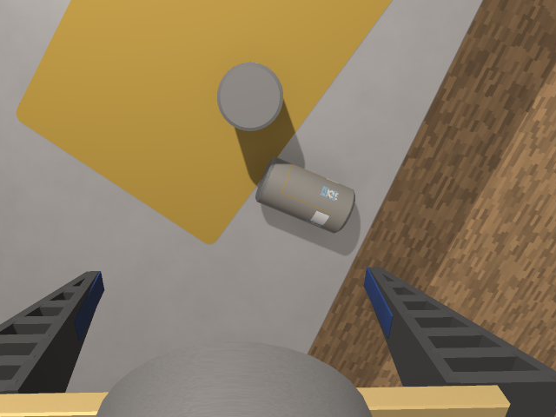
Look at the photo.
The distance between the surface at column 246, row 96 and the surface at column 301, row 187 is 14 centimeters.
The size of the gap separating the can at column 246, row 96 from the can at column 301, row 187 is 5 centimeters.
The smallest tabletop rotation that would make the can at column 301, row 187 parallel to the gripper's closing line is 23 deg.
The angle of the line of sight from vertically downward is 17 deg.
